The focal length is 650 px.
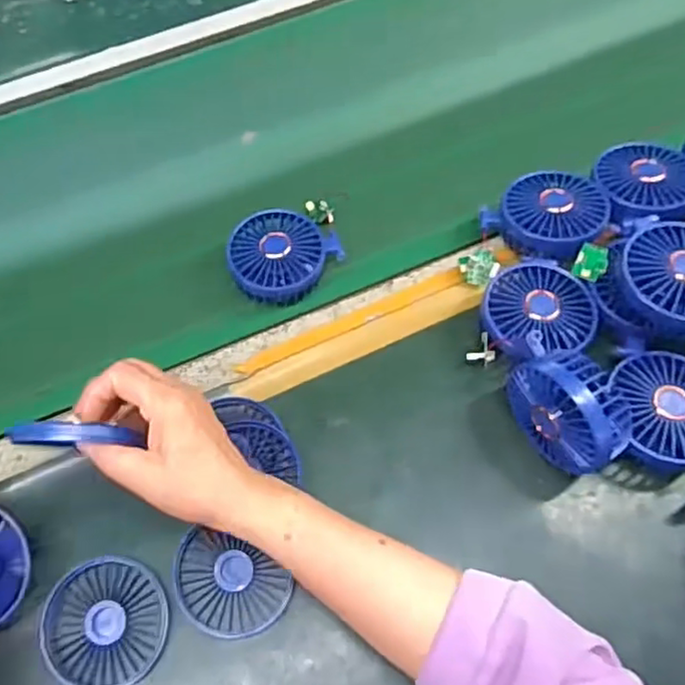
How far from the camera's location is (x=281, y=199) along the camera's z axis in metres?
0.701

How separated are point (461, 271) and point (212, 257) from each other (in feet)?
0.858

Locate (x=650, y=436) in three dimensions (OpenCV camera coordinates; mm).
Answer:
(225, 69, 516)

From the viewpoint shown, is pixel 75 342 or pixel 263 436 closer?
pixel 263 436

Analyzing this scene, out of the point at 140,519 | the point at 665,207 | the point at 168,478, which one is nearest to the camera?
the point at 168,478

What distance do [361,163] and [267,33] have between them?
6.73 inches

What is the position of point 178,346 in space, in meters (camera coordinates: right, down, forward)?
(-0.175, 0.003, 0.677)

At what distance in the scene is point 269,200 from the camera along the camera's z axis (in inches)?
27.52

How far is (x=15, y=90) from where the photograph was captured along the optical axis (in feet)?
2.416

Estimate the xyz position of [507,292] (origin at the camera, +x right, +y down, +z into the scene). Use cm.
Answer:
(13.3, -4.3, 56.0)

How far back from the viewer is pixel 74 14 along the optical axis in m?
0.797

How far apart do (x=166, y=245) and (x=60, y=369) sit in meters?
0.169

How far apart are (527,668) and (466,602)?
4.4 centimetres

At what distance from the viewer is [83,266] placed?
2.148 ft

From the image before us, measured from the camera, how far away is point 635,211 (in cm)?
59.6

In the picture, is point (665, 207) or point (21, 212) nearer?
point (665, 207)

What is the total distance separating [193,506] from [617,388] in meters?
0.326

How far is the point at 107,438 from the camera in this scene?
0.424 m

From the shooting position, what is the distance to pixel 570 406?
475 millimetres

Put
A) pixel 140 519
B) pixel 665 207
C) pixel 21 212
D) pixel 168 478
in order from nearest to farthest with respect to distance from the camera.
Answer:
pixel 168 478, pixel 140 519, pixel 665 207, pixel 21 212

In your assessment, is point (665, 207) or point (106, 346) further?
point (106, 346)

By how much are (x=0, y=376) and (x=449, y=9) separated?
0.616 meters

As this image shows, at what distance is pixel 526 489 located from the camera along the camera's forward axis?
53.7 cm
